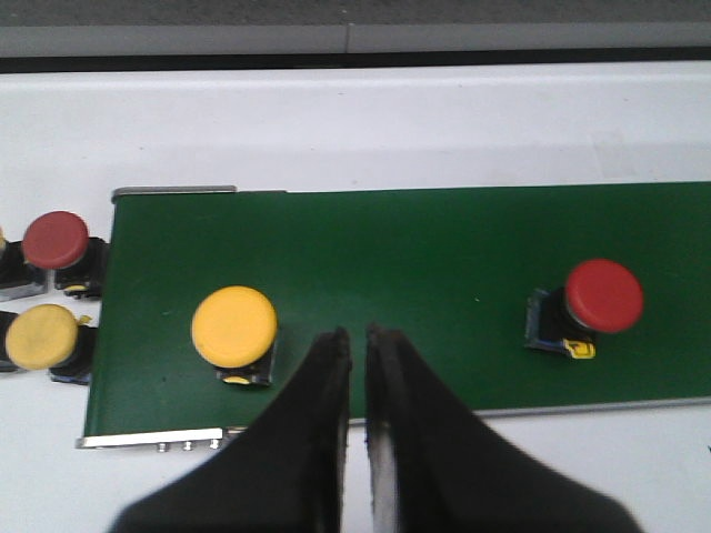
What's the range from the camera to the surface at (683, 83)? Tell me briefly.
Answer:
Its depth is about 506 mm.
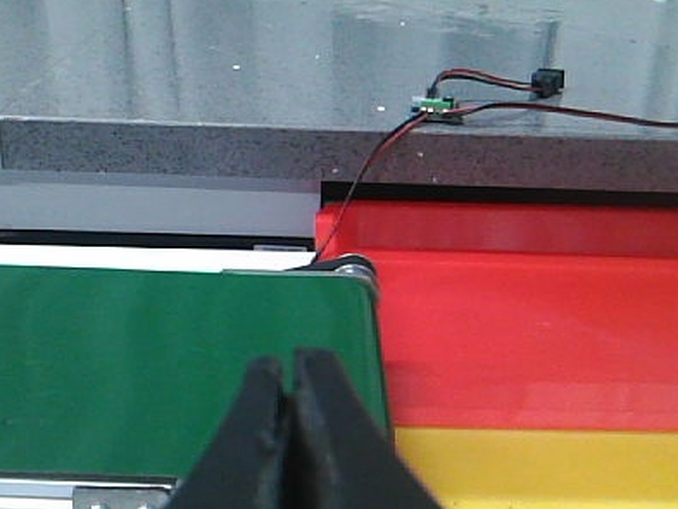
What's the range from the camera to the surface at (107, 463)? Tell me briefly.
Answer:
Its depth is about 297 mm.
